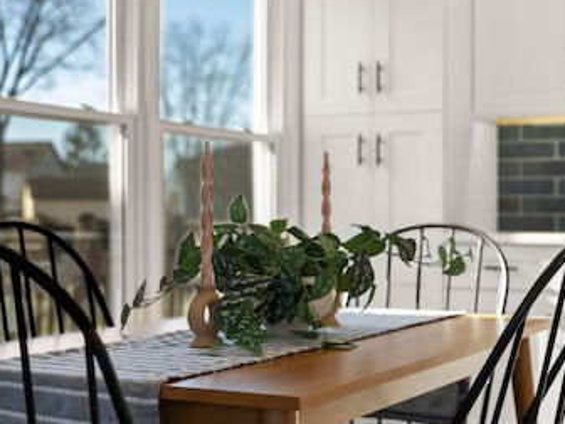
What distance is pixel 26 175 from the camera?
322cm

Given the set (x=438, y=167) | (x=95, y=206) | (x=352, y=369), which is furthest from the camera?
(x=438, y=167)

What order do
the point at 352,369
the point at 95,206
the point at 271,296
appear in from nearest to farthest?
the point at 352,369 → the point at 271,296 → the point at 95,206

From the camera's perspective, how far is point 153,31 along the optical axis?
369cm

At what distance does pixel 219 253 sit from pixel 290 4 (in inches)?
102

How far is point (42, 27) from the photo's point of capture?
3.29 metres

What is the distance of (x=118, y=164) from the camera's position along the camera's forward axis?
361cm

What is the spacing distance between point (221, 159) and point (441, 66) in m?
0.90

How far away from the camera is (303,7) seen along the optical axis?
4.53 metres

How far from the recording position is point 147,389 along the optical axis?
156cm

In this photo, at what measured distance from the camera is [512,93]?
14.1 feet

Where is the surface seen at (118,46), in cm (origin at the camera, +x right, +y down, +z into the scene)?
(-53, -53, 361)

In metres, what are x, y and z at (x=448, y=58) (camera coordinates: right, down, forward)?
(0.62, -0.58, 4.22)

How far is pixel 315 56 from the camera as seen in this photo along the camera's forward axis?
4.49m

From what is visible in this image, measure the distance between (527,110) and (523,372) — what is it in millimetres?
2030

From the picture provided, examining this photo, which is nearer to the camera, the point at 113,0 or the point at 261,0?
the point at 113,0

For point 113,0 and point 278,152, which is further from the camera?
point 278,152

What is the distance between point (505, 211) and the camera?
4697 millimetres

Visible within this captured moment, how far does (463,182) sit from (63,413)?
3.06m

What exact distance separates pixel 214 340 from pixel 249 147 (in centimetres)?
238

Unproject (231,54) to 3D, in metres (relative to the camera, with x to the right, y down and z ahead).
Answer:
(-0.19, -0.59, 4.24)

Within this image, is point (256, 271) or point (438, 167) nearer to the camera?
point (256, 271)

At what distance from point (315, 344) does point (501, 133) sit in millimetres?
2776
